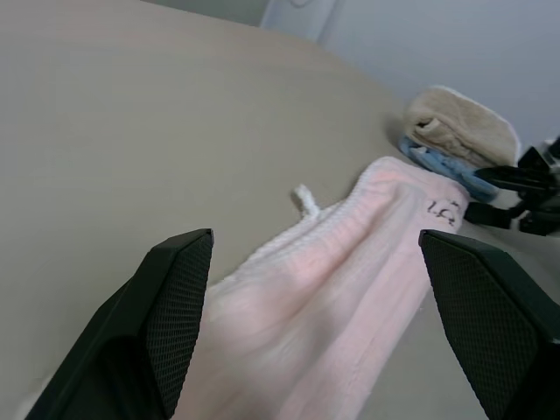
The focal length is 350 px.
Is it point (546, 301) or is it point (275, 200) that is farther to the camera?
point (275, 200)

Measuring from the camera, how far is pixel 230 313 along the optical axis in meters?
0.17

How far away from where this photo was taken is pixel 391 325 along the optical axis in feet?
0.68

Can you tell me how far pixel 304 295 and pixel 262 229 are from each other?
2.50 inches

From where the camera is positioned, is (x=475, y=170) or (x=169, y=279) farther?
(x=475, y=170)

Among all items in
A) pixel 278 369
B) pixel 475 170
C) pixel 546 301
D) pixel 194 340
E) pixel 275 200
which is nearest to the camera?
pixel 546 301

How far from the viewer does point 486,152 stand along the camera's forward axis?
0.40 metres

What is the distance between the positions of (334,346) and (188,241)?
0.13 metres

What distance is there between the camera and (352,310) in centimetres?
20.4

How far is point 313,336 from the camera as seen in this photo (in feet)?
0.59

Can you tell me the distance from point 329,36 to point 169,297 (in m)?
1.01

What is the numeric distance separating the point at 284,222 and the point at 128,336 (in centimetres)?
20.7

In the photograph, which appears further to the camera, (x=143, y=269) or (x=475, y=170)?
(x=475, y=170)

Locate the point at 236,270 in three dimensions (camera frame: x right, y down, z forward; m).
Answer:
(-0.026, 0.034, 0.204)

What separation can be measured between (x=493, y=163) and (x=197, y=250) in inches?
16.80

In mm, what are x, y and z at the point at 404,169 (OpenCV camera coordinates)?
(139, -49, 387)

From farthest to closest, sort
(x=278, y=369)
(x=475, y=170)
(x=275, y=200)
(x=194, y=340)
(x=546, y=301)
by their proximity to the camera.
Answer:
1. (x=475, y=170)
2. (x=275, y=200)
3. (x=278, y=369)
4. (x=194, y=340)
5. (x=546, y=301)

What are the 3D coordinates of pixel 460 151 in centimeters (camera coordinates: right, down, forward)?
(21.5, -7.3, 40.8)

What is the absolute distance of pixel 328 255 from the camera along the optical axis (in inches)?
9.17

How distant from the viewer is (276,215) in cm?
26.6

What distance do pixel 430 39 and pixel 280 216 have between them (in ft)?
2.67

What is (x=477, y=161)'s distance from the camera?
1.351 ft

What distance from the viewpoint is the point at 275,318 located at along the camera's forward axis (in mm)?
182
